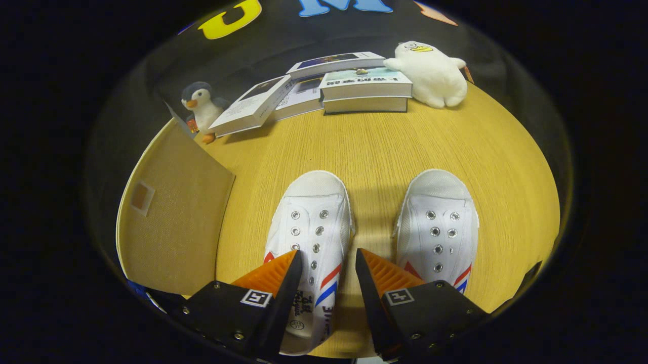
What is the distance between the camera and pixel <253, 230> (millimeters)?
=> The camera is 219 mm from pixel <253, 230>.
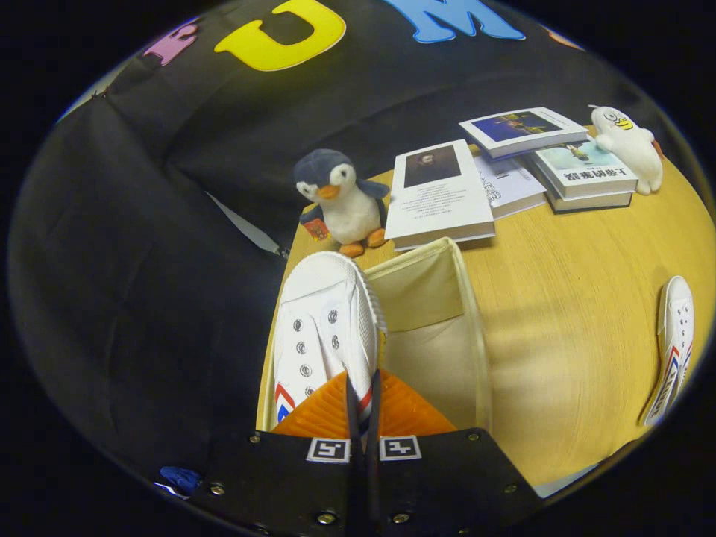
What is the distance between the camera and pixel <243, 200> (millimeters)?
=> The camera is 852 mm from pixel <243, 200>.
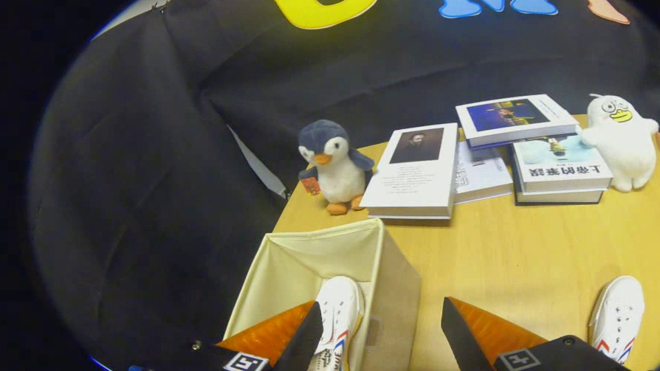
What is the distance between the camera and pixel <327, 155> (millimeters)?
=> The camera is 465 mm from pixel <327, 155>.
